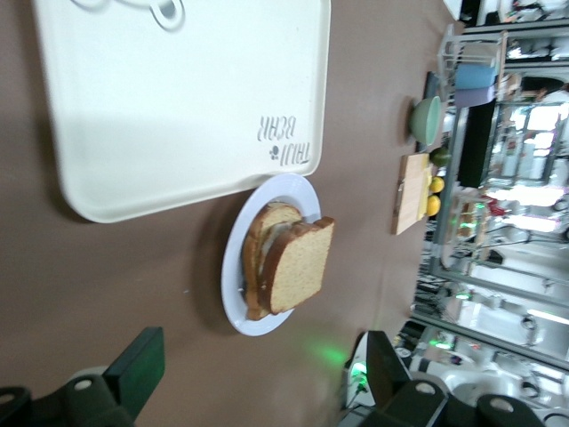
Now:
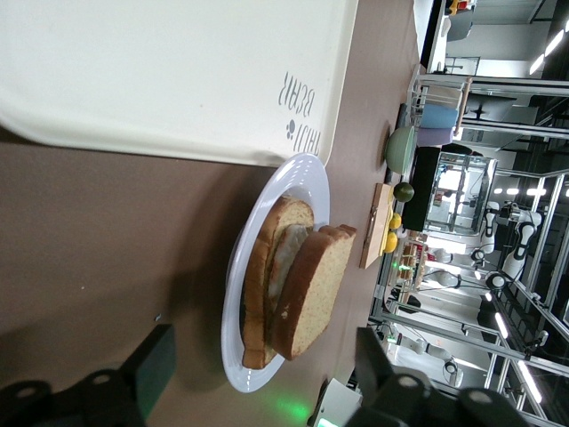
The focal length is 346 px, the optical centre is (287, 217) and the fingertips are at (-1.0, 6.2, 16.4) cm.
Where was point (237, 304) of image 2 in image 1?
[235, 282]
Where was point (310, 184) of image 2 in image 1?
[292, 191]
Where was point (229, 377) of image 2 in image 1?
[235, 327]
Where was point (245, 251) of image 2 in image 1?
[234, 249]
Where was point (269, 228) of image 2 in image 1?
[255, 230]
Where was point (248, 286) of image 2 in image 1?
[245, 268]
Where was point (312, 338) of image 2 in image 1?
[298, 300]
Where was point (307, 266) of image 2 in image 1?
[274, 256]
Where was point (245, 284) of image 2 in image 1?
[244, 267]
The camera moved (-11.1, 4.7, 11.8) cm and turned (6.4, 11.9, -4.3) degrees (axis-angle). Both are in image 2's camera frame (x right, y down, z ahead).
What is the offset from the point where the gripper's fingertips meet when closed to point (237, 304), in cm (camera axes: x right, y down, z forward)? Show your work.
Match in image 1: (235, 282)
Lens distortion: small
Without the rotation = (235, 282) rotated by (-6.4, -11.9, 4.3) degrees = (149, 321)
Disparity in x = 149 - 237 = -88 px
Pixels from centre = 149 - 287 = -138 px
Depth = (focal length · move right - pixels from centre · move ahead) / disparity = (346 · (-11.1) - (-138) · 11.8) / (-88) = (-3840.6 - (-1628.4)) / (-88) = -2212.2 / (-88) = 25.1 cm
Right of the camera = (x - centre x) · depth / focal length = (237 - 287) · 25.1 / 346 = -3.6 cm
Down from the camera = (y - centre y) · depth / focal length = (304 - 217) · 25.1 / 346 = 6.3 cm
From the fingertips = (right, down, depth) - fingertips = (-3.6, 6.3, 25.1) - (-1.0, 6.2, 16.4) = (-2.6, 0.1, 8.7) cm
If I closed now, would that point be between the fingertips? no
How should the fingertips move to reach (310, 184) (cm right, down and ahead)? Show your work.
Match in image 1: (292, 191)
Lens distortion: small
Without the rotation = (292, 191) rotated by (-6.4, -11.9, 4.3) degrees = (220, 227)
Disparity in x = 220 - 310 = -90 px
Pixels from centre = 220 - 287 = -67 px
Depth = (focal length · move right - pixels from centre · move ahead) / disparity = (346 · (-11.1) - (-67) · 11.8) / (-90) = (-3840.6 - (-790.6)) / (-90) = -3050 / (-90) = 33.9 cm
Right of the camera = (x - centre x) · depth / focal length = (310 - 287) · 33.9 / 346 = 2.3 cm
Down from the camera = (y - centre y) · depth / focal length = (184 - 217) · 33.9 / 346 = -3.2 cm
From the fingertips = (right, down, depth) - fingertips = (2.3, -3.2, 33.9) - (-1.0, 6.2, 16.4) = (3.3, -9.4, 17.5) cm
If I closed now, would that point be between the fingertips? no
